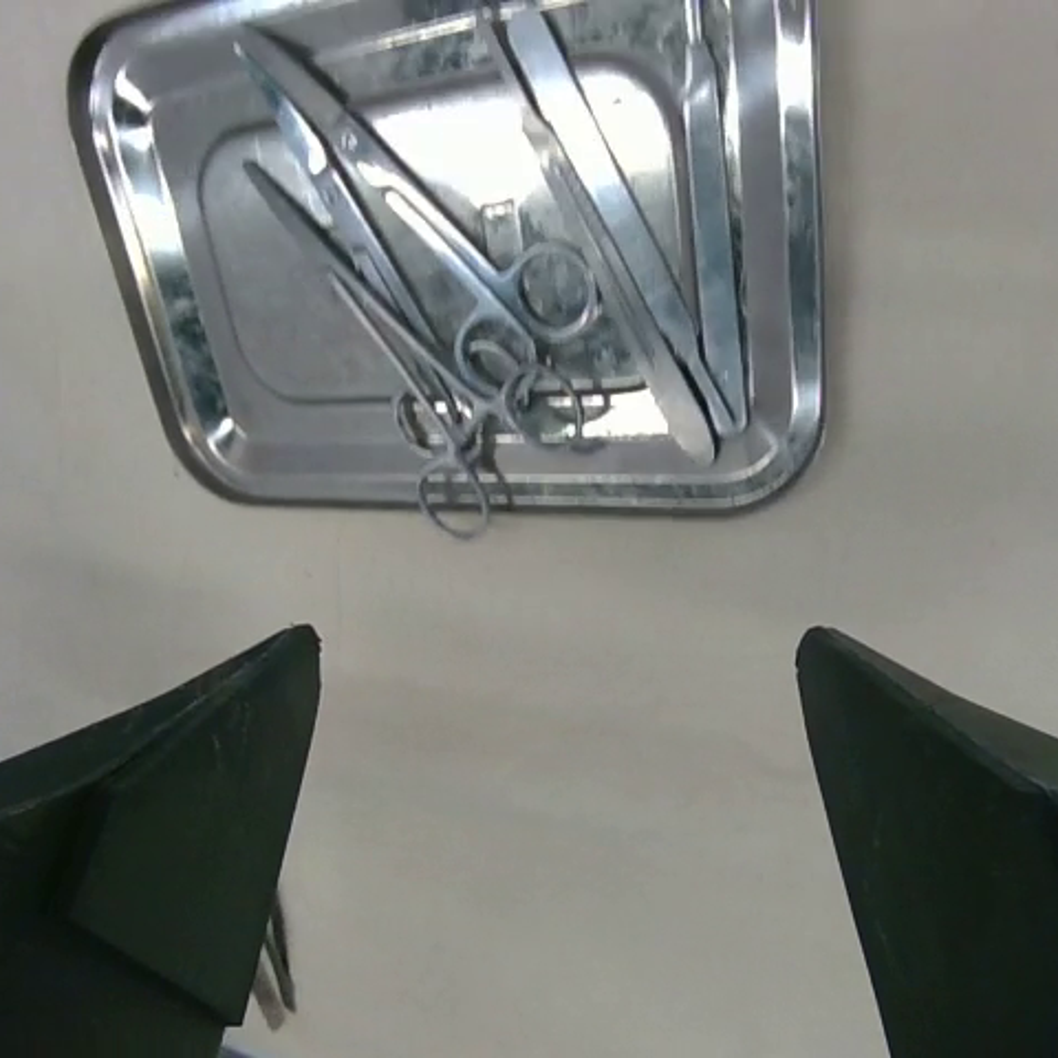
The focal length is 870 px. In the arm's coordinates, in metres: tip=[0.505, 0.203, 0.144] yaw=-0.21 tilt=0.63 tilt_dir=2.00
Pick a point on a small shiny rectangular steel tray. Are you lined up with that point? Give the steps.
Small shiny rectangular steel tray: at (272, 386)
Where the gripper would land, going straight down: (729, 458)
Gap right in the picture: about -0.167 m
Gap up in the picture: about 0.008 m
Picture right, in the arm's axes = (cos(yaw), sin(yaw)) = (cos(-0.21), sin(-0.21)) = (0.978, -0.208)
Picture up, in the arm's axes = (-sin(yaw), cos(yaw)) = (0.208, 0.978)
Move = gap right * picture right + gap up * picture up = -0.167 * (0.978, -0.208) + 0.008 * (0.208, 0.978) = (-0.162, 0.043) m
Goal = tip + move = (0.505, 0.203) + (-0.162, 0.043) = (0.343, 0.246) m
Length of the move = sqrt((-0.162)^2 + 0.043^2) = 0.168 m
Lined up (within 0.02 m)? 0.168 >= 0.02, so no
